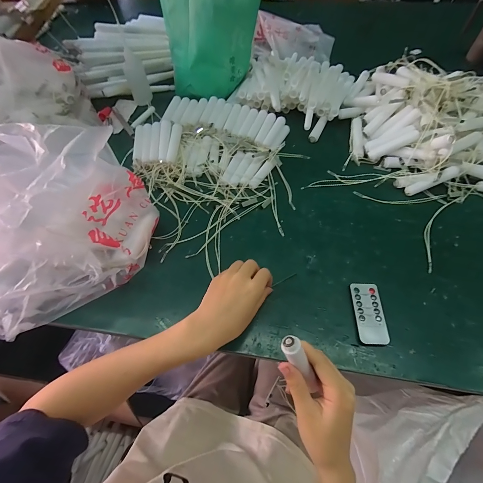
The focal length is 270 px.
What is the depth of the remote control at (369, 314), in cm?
36.5
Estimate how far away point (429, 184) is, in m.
0.459
